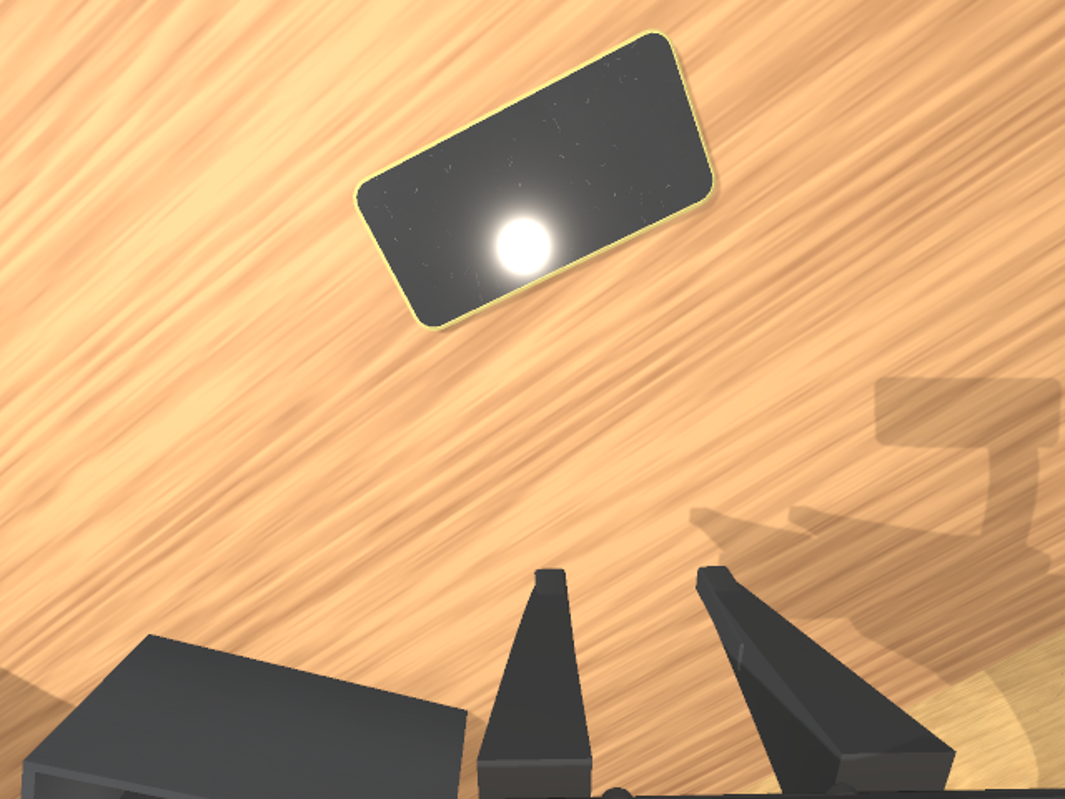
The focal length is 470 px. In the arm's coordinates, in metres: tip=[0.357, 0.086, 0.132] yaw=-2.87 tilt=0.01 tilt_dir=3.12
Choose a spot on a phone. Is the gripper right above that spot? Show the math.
Phone: at (539, 183)
Going straight down, the gripper lands at: (582, 437)
Error right in the image: about -0.022 m
Error up in the image: about 0.122 m
Image right, in the arm's axes = (cos(yaw), sin(yaw)) = (cos(-2.87), sin(-2.87)) = (-0.963, -0.268)
Image up, in the arm's axes = (-sin(yaw), cos(yaw)) = (0.268, -0.963)
Move = error right * image right + error up * image up = -0.022 * (-0.963, -0.268) + 0.122 * (0.268, -0.963) = (0.054, -0.112) m
New position = tip + move = (0.357, 0.086) + (0.054, -0.112) = (0.411, -0.026) m
Distance to move = sqrt(0.054^2 + (-0.112)^2) = 0.124 m
Lined up (within 0.02 m)? 0.124 >= 0.02, so no
